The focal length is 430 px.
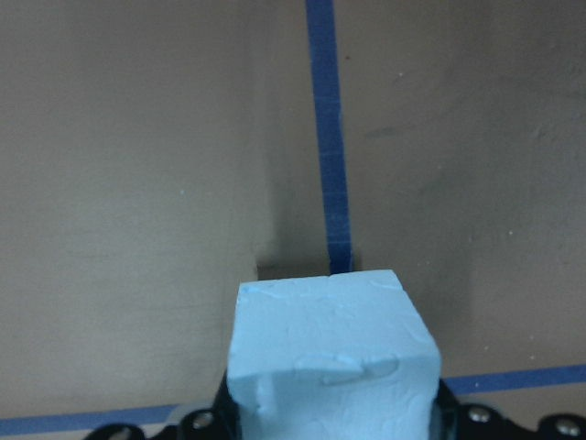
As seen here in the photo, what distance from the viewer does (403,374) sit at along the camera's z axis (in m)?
0.116

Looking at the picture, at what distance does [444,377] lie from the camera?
19.5 centimetres

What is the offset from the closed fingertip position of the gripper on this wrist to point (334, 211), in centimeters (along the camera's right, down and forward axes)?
(0.4, -6.1, 1.2)

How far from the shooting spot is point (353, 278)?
16.0cm

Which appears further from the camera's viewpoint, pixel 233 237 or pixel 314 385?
pixel 233 237

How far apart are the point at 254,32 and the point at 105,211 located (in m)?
0.091

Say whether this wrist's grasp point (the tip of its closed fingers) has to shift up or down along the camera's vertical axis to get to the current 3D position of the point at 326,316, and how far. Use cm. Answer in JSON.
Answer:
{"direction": "up", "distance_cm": 2.6}

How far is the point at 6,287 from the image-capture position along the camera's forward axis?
18.1 centimetres

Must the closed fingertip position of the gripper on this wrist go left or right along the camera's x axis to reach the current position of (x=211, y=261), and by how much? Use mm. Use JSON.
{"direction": "left", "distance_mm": 47}

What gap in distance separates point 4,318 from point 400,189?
0.179 metres

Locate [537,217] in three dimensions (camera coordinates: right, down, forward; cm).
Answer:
(9.9, -0.1, 17.3)

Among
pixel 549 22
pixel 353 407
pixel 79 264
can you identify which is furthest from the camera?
pixel 79 264

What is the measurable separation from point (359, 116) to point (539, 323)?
12.1 centimetres

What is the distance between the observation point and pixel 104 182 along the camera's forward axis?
16.8 cm

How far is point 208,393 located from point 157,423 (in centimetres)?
3.1

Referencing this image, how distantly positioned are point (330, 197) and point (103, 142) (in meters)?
0.091

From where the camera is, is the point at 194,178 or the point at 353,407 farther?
the point at 194,178

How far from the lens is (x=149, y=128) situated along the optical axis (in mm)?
163

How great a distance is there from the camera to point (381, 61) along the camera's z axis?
0.513ft

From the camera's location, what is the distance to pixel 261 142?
16.4cm

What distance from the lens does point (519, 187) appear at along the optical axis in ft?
0.557

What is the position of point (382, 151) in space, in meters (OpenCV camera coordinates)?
(0.034, -0.027, 0.166)

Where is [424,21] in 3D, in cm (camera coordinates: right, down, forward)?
(4.6, -7.1, 15.2)

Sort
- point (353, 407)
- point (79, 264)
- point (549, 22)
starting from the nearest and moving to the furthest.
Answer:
point (353, 407) → point (549, 22) → point (79, 264)

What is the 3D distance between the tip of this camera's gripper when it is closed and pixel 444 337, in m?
0.062

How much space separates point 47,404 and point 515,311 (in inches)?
8.55
